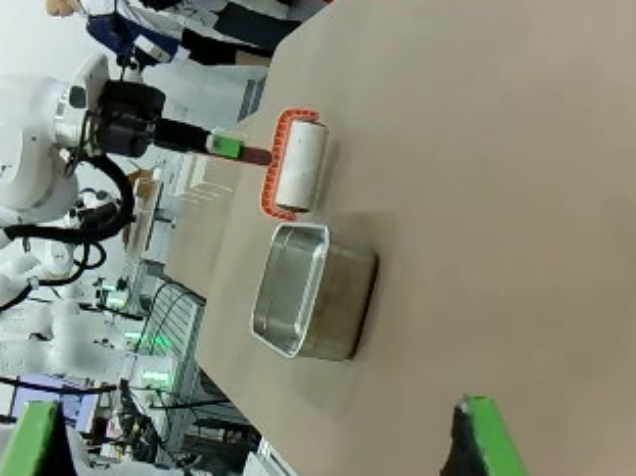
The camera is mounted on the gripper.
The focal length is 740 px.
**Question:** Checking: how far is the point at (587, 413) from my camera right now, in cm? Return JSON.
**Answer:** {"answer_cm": 37.9}

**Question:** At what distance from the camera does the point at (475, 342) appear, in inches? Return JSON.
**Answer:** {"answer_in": 19.7}

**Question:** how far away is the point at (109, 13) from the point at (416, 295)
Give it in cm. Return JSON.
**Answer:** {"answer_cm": 424.4}

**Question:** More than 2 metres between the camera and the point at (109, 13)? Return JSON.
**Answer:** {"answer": true}

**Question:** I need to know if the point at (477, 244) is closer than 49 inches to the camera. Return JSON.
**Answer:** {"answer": true}

